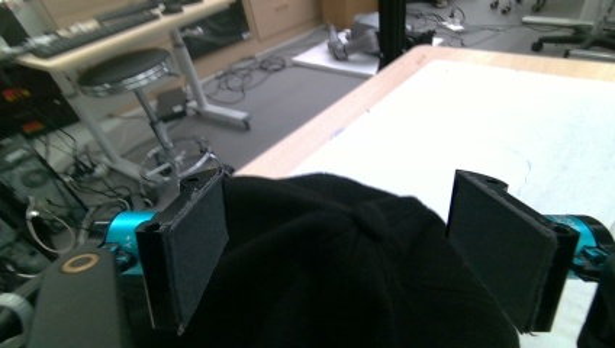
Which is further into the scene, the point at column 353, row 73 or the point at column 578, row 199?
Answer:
point at column 353, row 73
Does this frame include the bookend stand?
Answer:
no
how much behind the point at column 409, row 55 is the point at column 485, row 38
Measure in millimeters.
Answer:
1645
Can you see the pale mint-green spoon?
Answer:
no
